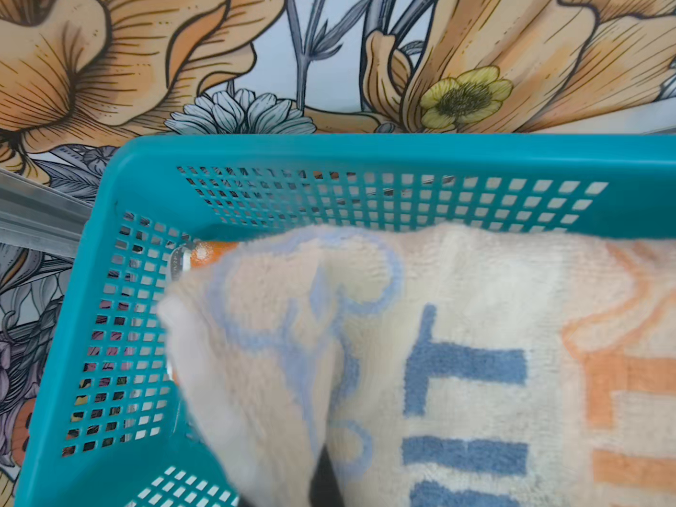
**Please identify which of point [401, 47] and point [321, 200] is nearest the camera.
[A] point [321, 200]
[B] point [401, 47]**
B

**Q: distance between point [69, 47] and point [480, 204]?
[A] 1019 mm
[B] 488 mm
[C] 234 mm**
C

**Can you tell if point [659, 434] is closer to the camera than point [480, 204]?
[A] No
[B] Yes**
B

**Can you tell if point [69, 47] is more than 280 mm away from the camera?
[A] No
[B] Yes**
A

